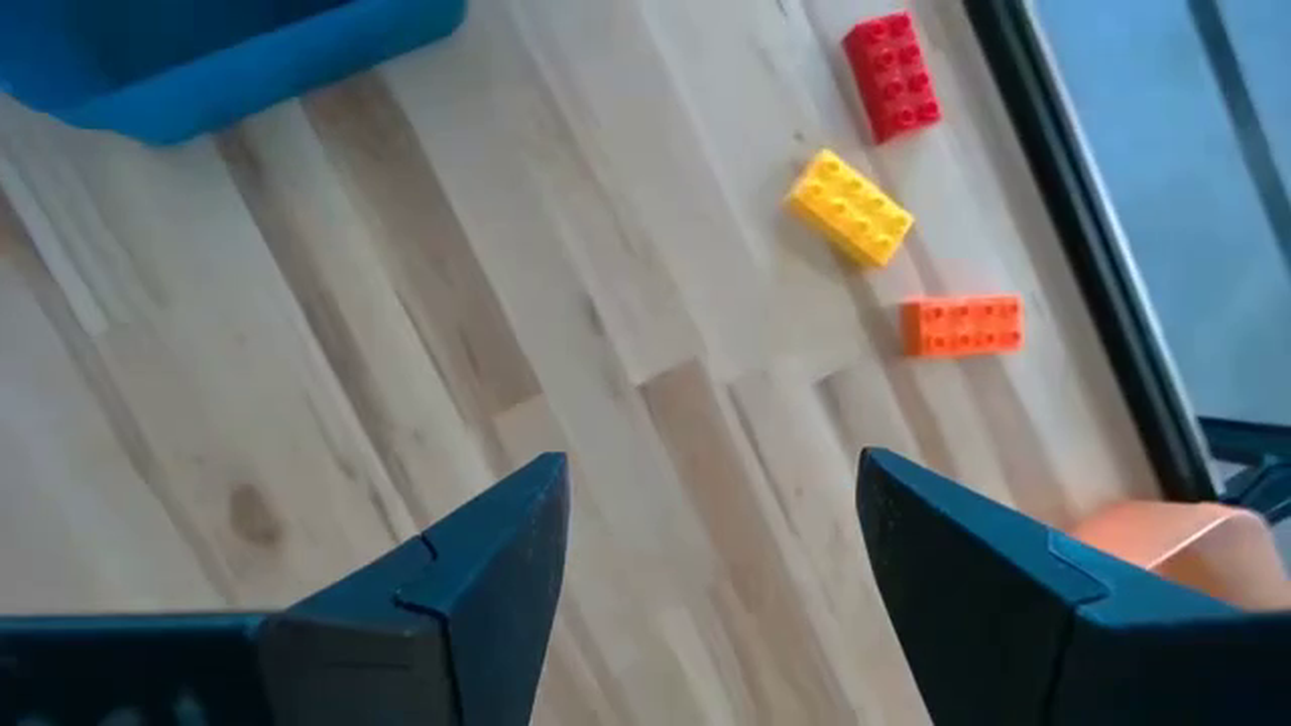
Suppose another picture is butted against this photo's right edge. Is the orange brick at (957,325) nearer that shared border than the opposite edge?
yes

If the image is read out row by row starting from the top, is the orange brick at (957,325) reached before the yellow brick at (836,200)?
no

